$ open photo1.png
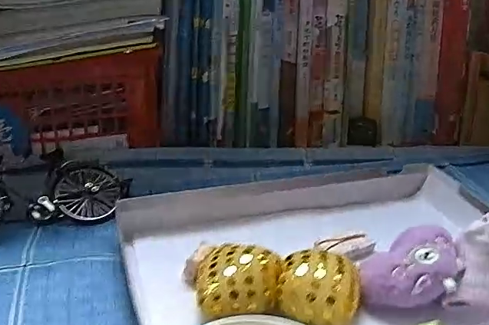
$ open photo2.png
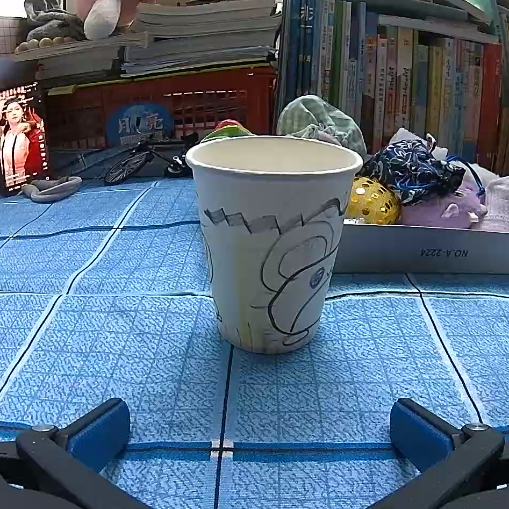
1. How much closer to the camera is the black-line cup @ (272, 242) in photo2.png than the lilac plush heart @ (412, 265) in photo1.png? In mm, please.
228 mm
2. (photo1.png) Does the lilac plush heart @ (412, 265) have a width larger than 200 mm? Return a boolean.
False
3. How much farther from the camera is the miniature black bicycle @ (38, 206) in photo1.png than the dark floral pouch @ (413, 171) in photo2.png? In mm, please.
180 mm
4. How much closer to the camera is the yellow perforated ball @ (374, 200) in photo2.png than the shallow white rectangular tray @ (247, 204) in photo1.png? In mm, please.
202 mm
